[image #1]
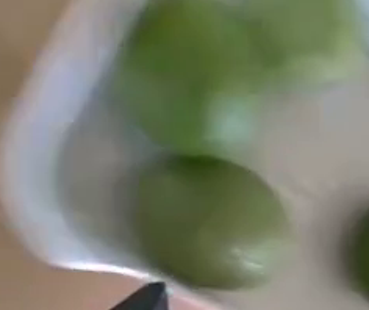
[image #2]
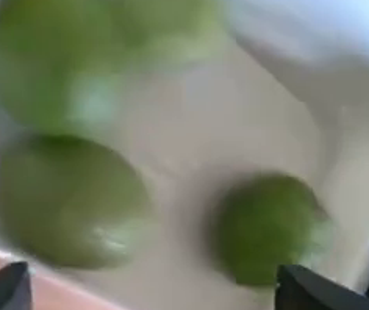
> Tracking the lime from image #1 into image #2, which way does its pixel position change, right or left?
Left
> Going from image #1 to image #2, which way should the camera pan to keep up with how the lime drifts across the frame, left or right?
Left
